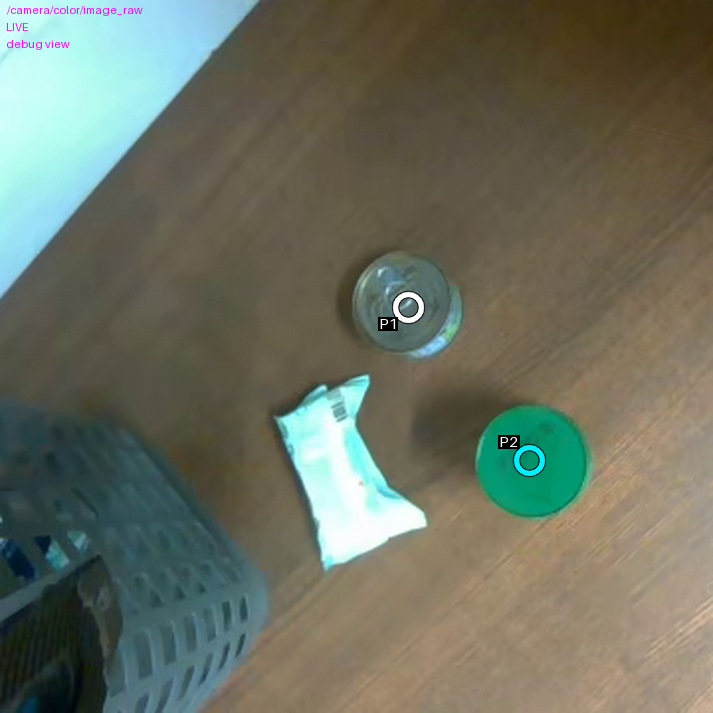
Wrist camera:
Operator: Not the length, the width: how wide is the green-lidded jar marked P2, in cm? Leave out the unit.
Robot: 6.6
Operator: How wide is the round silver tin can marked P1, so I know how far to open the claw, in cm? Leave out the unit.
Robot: 8.1
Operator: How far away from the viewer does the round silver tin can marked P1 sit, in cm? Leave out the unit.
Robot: 46.3
